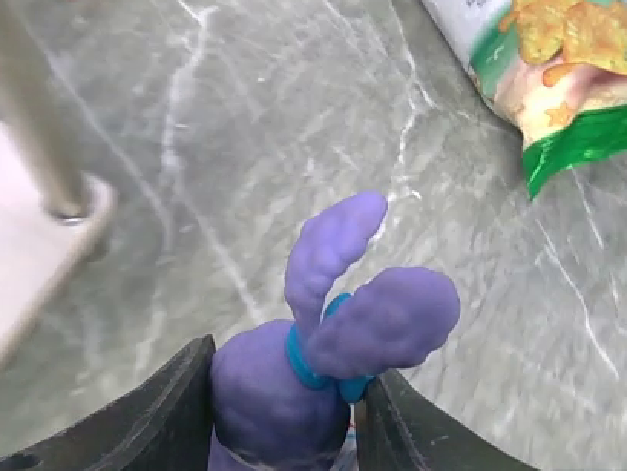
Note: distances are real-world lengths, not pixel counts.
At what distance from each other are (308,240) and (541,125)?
36.2cm

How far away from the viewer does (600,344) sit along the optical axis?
0.443 meters

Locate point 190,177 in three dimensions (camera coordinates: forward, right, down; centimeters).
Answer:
(44.5, -9.0, -4.2)

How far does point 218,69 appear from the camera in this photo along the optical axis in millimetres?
487

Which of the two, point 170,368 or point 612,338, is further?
point 612,338

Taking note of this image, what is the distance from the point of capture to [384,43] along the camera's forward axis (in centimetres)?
52.6

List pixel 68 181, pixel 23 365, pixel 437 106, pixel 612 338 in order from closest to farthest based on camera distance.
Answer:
1. pixel 68 181
2. pixel 23 365
3. pixel 612 338
4. pixel 437 106

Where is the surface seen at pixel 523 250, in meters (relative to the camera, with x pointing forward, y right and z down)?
(0.465, 0.163, 0.012)

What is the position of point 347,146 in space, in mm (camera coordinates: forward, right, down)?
(478, 26, -69)

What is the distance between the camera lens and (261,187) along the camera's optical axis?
0.451 meters

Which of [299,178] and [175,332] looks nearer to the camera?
[175,332]

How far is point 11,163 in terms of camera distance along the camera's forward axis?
0.357 metres

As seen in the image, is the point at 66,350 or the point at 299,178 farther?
the point at 299,178

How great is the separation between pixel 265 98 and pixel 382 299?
40.4 cm

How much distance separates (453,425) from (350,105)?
0.425m

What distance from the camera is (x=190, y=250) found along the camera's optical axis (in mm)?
422

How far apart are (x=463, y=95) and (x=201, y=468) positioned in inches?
17.95

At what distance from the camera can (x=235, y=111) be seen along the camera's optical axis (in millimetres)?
474

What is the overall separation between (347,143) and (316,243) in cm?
37.3

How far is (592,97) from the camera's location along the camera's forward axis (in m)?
0.434

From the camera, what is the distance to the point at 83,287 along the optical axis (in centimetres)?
40.0

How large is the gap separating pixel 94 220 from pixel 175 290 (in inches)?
3.18

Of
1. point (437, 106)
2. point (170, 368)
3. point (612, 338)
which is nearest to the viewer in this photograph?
point (170, 368)
